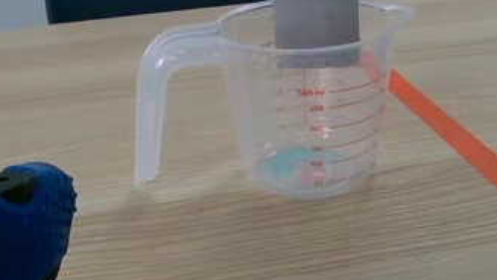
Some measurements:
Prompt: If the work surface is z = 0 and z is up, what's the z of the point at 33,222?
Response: Its height is 120 mm.

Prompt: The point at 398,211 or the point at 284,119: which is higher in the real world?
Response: It's the point at 284,119.

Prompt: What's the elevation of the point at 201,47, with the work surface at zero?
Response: It's 81 mm up.

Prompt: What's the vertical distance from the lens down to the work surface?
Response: The camera is at 174 mm.

